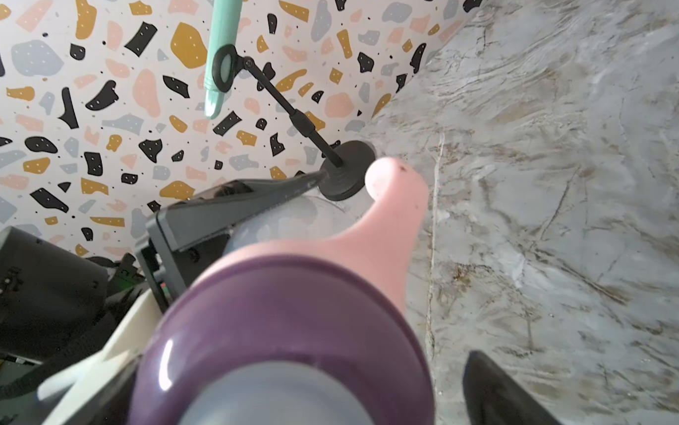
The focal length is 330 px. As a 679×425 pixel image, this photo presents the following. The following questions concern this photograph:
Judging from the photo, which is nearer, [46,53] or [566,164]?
[566,164]

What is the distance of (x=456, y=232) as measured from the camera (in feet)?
1.405

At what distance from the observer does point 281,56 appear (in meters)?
0.573

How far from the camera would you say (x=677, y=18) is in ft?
1.304

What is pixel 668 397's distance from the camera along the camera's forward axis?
0.277 metres

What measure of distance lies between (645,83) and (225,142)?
1.967 ft

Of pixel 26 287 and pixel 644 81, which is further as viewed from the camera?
pixel 644 81

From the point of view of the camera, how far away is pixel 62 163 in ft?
1.701

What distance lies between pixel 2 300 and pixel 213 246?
3.97 inches

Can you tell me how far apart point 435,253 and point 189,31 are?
19.14 inches

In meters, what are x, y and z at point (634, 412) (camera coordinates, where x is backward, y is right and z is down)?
(-0.283, 0.218, 0.137)

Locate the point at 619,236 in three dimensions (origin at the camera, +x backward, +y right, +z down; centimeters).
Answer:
(-33.5, 25.6, 1.8)

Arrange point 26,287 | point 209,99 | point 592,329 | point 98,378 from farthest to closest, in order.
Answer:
1. point 209,99
2. point 592,329
3. point 26,287
4. point 98,378

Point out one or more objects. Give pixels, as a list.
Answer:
- pink handle ring [386,214]
- purple collar [279,323]

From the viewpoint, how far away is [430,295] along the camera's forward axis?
0.412 metres

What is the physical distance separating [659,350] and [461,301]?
151 mm

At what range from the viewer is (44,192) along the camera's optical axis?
0.530 meters

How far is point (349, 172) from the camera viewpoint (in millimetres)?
573
